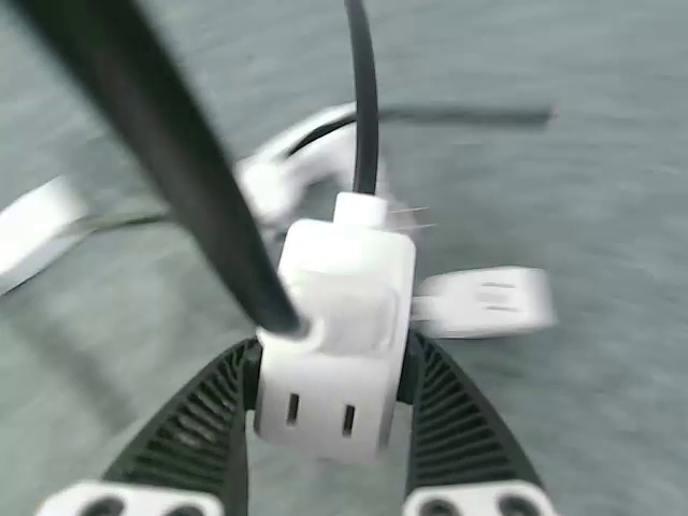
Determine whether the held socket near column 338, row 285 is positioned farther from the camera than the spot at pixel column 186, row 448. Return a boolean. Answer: True
